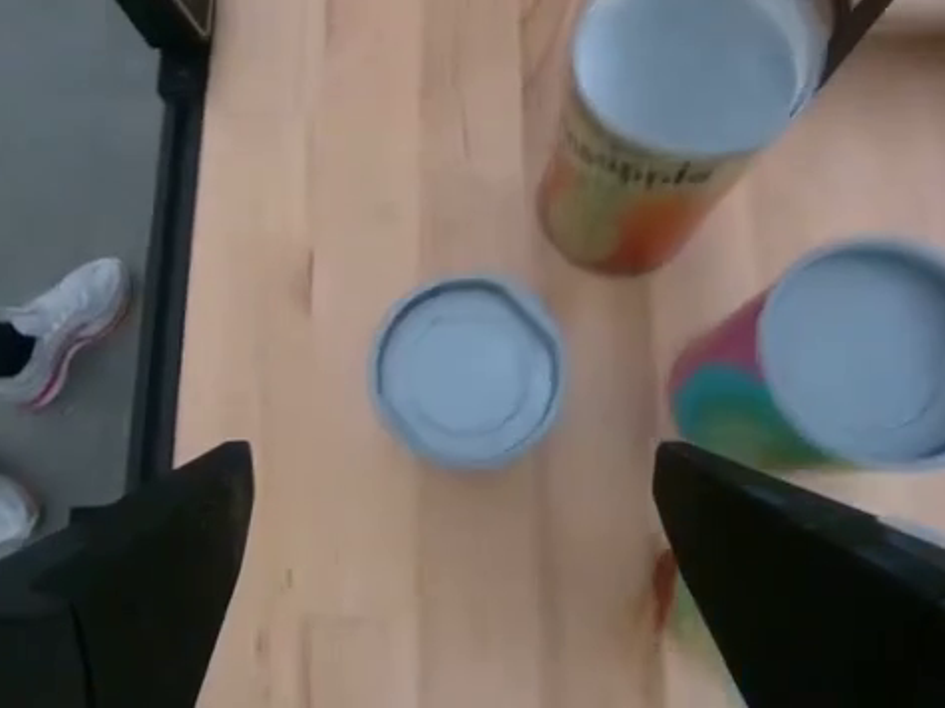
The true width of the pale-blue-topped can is 2.4 inches.
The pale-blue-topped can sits 8.2 inches from the camera.
